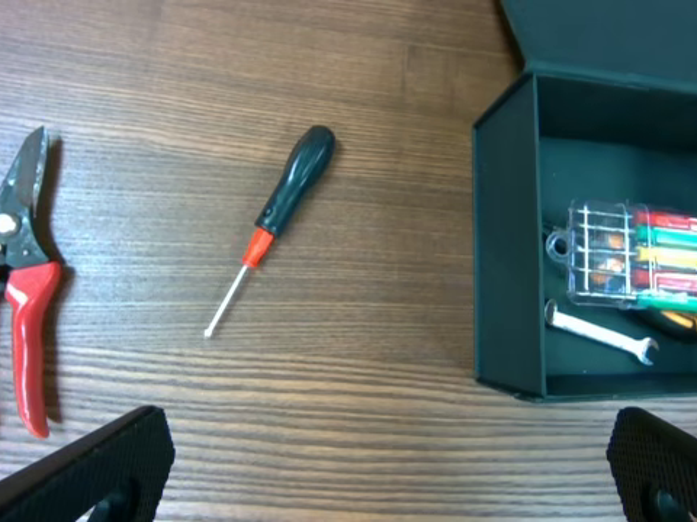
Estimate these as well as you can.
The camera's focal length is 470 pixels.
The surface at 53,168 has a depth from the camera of 29.1 cm.
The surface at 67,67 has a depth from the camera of 29.9 cm.
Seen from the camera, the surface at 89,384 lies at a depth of 28.0 cm.
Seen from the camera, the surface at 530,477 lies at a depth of 30.4 cm.
